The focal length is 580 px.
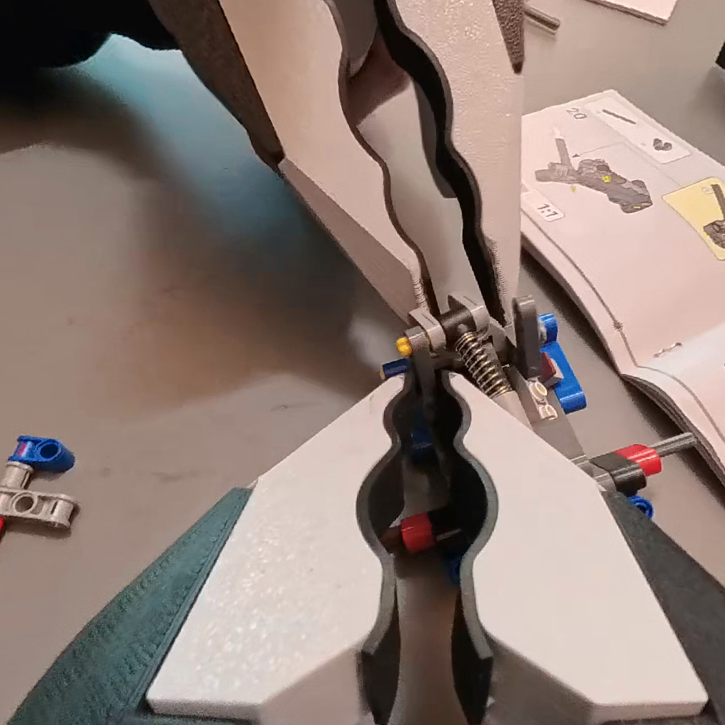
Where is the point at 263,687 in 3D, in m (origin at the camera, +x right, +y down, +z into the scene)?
(-0.011, 0.037, 0.062)

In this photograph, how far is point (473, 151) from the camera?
0.518 ft

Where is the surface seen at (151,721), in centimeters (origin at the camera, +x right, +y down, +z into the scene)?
(-2.2, 3.9, 6.1)

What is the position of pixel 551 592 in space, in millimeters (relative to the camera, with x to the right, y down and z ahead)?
(25, 31, 71)

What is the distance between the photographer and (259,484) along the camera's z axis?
0.315 feet

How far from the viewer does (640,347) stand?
0.197 metres

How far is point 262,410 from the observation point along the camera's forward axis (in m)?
0.189

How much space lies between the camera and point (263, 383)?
0.194 m

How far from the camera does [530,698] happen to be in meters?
0.061

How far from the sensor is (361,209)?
0.518 feet

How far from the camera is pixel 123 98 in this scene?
0.915ft

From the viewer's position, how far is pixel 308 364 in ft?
0.652

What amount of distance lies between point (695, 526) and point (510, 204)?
0.365ft
